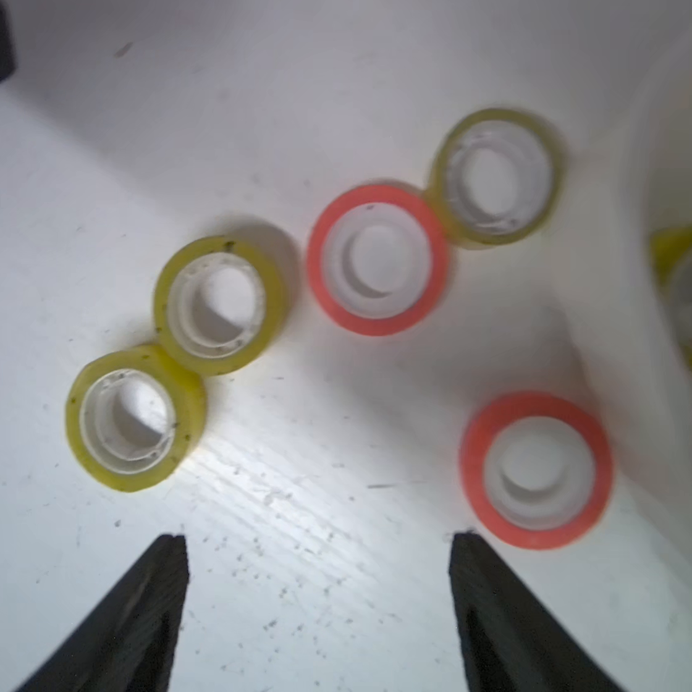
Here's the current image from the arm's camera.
range to the tape roll at pixel column 125, row 451 from gripper tips: 9.7 centimeters
